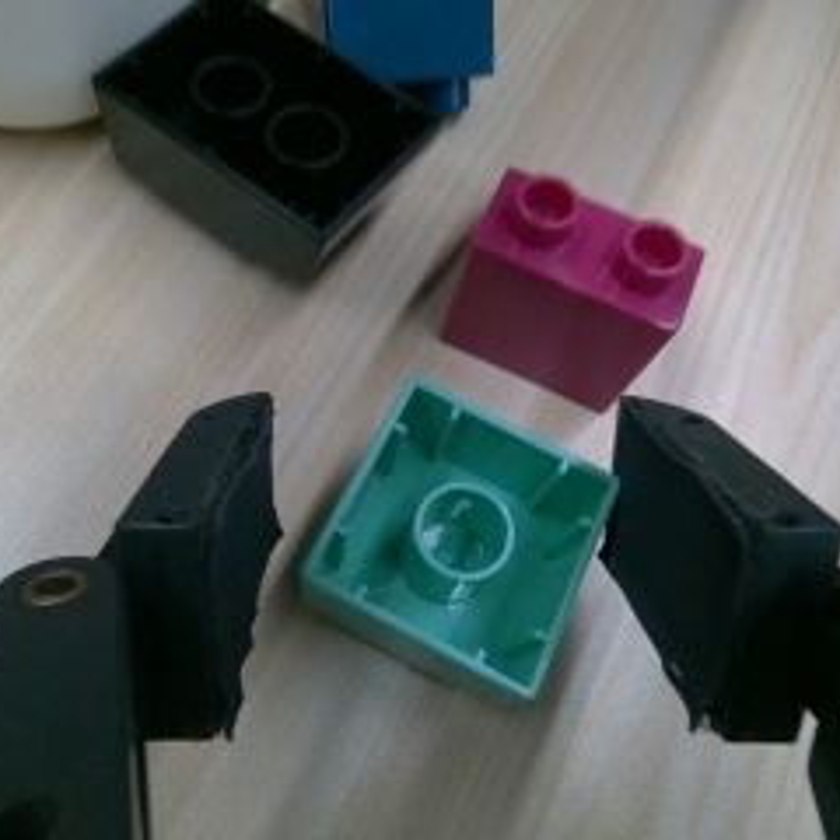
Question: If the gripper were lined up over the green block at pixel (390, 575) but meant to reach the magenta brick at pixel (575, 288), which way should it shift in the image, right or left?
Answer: Right.

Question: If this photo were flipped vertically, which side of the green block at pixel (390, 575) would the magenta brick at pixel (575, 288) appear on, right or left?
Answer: Right.

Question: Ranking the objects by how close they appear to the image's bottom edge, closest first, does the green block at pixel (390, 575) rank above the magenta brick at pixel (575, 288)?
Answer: Yes.

